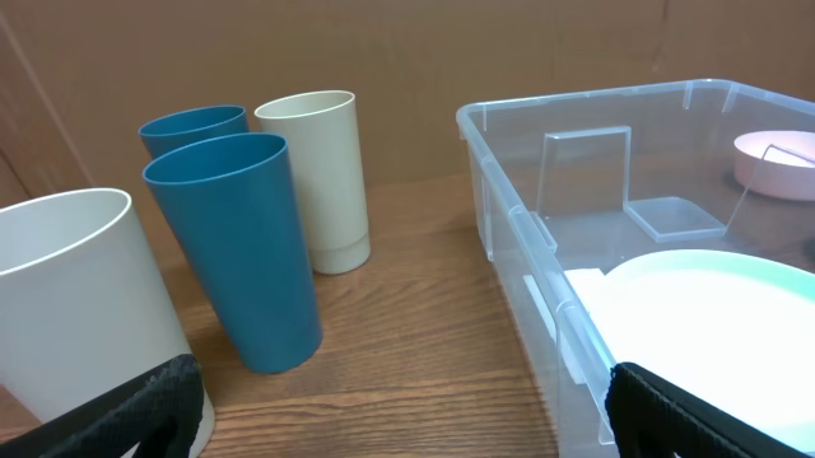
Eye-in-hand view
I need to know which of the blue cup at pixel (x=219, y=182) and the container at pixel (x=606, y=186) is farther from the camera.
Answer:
My answer is the container.
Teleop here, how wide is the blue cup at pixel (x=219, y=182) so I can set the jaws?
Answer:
Probably around 0.08 m.
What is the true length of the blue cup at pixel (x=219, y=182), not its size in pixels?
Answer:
My estimate is 0.18 m.
